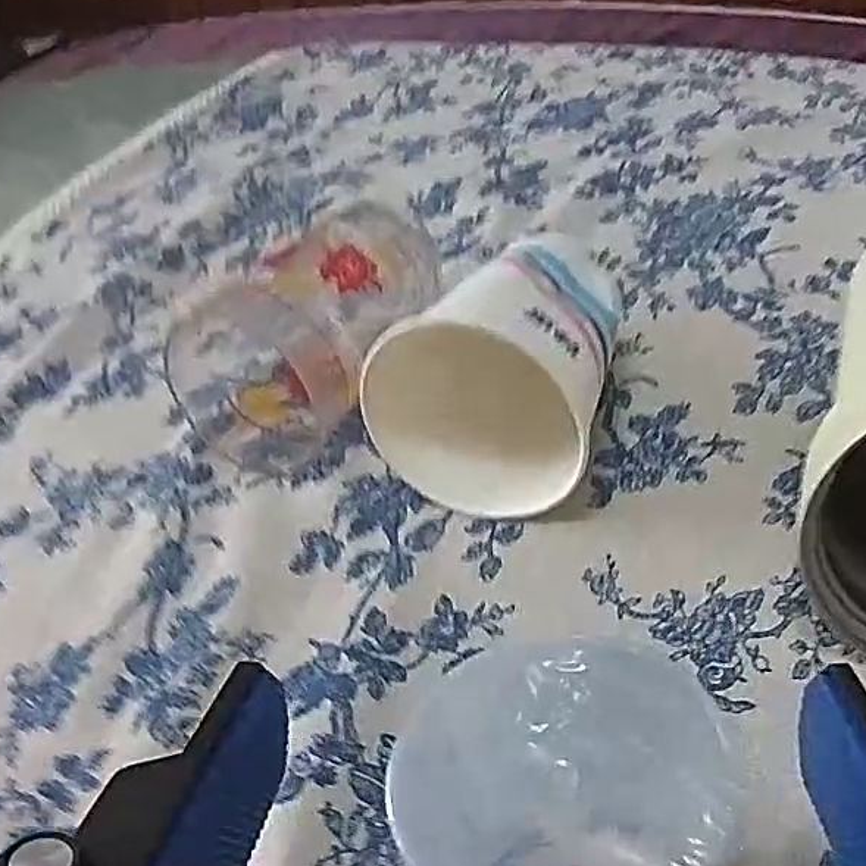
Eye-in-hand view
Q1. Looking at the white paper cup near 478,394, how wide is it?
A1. about 90 mm

